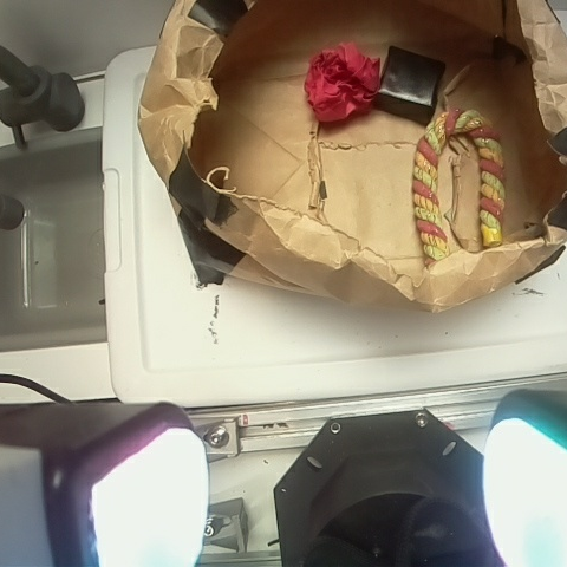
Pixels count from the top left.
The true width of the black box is 43 millimetres.
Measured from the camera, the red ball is 279 millimetres away.
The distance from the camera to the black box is 286 millimetres.
